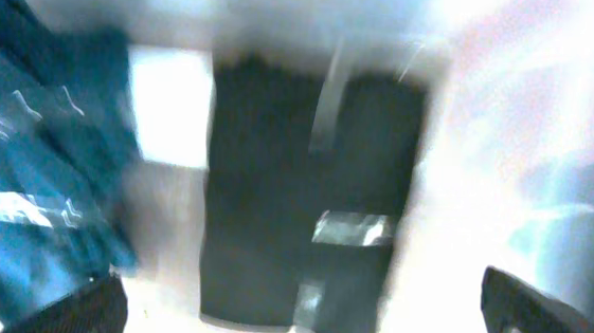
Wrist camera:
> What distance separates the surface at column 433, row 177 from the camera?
roughly 224 millimeters
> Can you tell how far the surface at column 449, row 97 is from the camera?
roughly 215 millimeters
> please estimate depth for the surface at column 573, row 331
roughly 64 millimeters
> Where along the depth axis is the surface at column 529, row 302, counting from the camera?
roughly 75 millimeters
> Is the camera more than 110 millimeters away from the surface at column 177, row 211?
yes
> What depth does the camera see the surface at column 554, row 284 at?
roughly 222 millimeters
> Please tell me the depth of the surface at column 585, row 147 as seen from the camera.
roughly 207 millimeters
